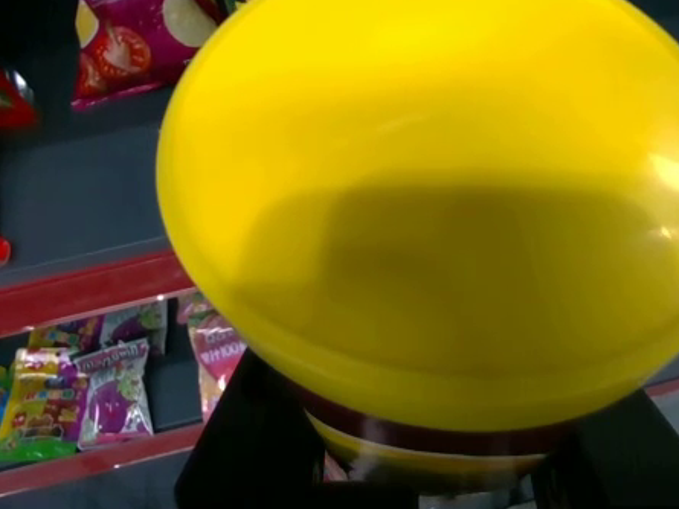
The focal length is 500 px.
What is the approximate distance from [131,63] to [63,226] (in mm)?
156

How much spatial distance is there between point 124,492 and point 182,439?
1.434 feet

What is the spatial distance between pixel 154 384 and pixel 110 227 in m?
0.439

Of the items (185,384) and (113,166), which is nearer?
(113,166)

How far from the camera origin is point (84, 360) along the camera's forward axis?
0.759 metres

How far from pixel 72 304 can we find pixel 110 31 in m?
0.228

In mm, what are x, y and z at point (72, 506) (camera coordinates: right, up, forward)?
(-537, -513, 1039)

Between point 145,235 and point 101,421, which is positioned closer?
point 145,235

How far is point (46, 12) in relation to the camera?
0.538m

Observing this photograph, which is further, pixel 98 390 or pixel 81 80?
pixel 98 390

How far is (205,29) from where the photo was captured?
1.476 feet

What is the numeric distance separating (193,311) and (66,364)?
20.0 cm

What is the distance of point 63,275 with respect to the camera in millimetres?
380

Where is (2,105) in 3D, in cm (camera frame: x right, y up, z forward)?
(-30.2, 13.4, 47.8)

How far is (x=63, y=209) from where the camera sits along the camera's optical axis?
0.414 metres

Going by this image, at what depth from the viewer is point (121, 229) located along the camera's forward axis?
39.5 cm

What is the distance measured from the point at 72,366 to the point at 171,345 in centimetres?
14.4

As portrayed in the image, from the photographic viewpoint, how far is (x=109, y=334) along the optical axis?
2.639ft

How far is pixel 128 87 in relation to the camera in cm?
47.9

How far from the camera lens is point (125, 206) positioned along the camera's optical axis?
0.407 m

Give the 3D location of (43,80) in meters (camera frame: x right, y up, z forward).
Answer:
(-0.286, 0.169, 0.514)
